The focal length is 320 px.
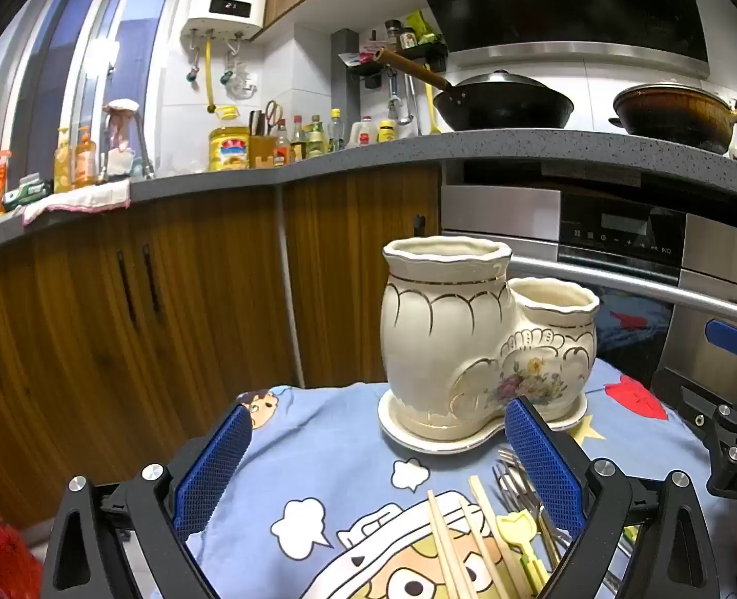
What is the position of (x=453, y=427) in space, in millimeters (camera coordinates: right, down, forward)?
(59, 89, 202)

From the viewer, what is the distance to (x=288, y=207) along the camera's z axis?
77.6 centimetres

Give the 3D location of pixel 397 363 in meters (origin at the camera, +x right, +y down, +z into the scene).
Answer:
(0.019, 0.041, 0.197)

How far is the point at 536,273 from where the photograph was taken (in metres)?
0.375

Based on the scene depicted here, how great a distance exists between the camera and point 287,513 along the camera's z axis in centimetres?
16.3

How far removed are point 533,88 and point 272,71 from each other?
1122 millimetres

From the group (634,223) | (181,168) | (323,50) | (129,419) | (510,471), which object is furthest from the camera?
(323,50)

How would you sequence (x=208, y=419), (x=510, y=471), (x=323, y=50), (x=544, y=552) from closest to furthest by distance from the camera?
1. (x=544, y=552)
2. (x=510, y=471)
3. (x=208, y=419)
4. (x=323, y=50)

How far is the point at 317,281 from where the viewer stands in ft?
2.525

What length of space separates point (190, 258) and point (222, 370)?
0.973 feet

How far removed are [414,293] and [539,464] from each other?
120 millimetres

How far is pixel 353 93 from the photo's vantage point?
1148 mm

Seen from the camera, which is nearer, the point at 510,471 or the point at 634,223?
the point at 510,471

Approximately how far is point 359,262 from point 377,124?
79.9 centimetres

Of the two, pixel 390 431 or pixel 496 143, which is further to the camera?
pixel 496 143

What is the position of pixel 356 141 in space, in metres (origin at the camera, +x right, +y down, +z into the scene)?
(-0.047, -0.595, 1.083)

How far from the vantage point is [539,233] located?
1.307 feet

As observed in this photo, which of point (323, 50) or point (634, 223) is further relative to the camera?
point (323, 50)

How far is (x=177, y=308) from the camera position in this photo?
2.071ft

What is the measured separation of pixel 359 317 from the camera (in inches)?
27.58

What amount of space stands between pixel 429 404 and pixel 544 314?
9.7cm

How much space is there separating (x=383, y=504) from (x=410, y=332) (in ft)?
0.380

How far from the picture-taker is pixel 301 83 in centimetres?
105.2
